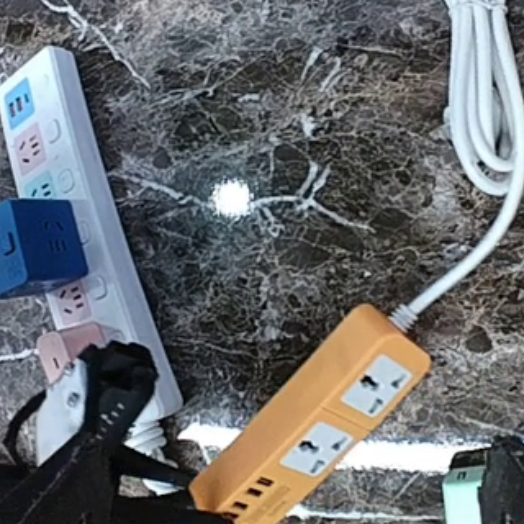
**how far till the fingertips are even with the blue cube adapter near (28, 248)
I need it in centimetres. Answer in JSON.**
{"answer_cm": 22.7}

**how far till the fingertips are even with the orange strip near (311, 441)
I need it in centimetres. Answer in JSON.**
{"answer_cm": 13.3}

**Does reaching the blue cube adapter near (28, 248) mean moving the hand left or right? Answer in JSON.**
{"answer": "left"}

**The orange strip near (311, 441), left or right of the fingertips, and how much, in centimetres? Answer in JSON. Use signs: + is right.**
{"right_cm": 0.8}

